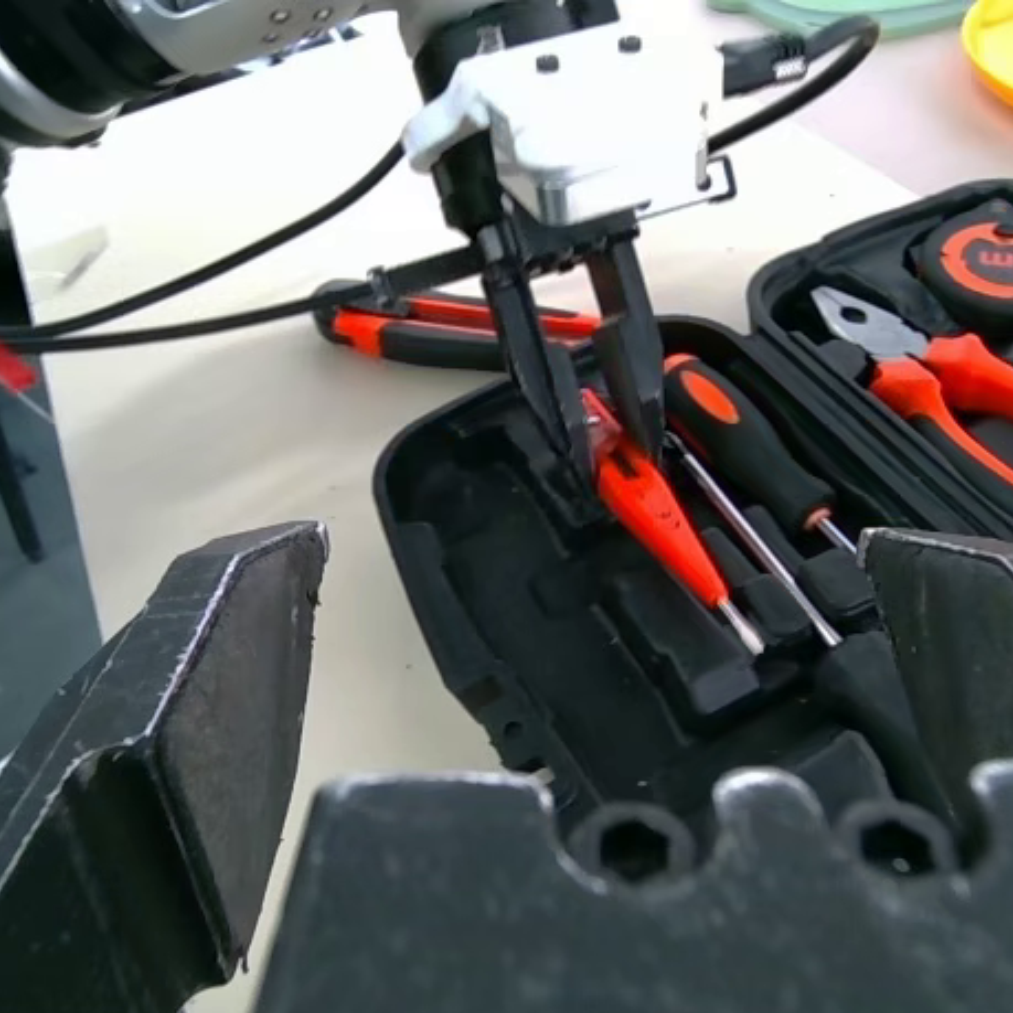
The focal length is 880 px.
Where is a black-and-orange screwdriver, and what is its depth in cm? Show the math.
Pixel: (711, 413)
Edges: (733, 482), (778, 437)
Span in pixels = √((778 - 733)² + (482 - 437)²) = 64 px
Physical span ≈ 2.1 cm
Depth = focal length · physical span / span in pixels = 880 · 2.1 / 64 = 28.9 cm
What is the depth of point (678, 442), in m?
0.285
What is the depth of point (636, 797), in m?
0.226
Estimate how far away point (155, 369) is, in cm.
38.6
